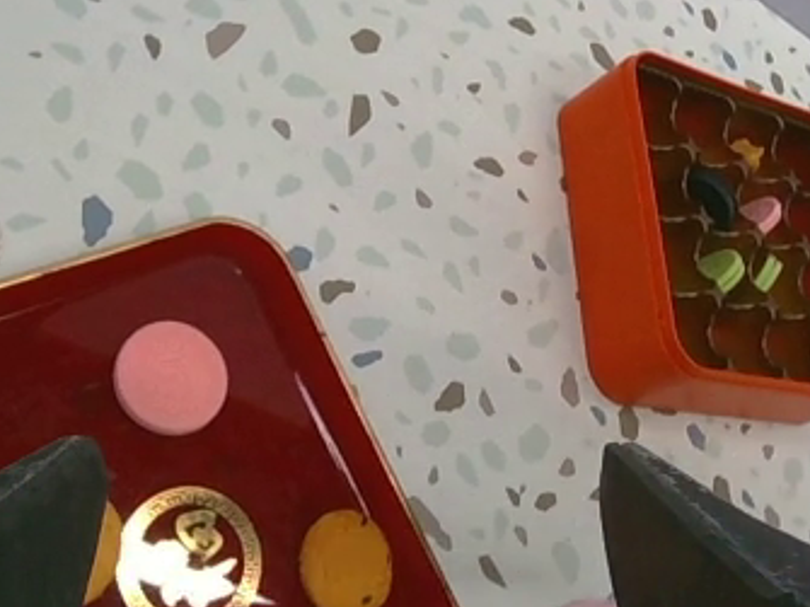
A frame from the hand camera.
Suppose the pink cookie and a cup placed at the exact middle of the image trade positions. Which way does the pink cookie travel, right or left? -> right
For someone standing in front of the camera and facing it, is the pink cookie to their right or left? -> right
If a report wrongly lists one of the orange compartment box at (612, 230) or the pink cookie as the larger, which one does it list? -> the pink cookie
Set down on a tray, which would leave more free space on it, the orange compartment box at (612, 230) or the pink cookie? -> the pink cookie
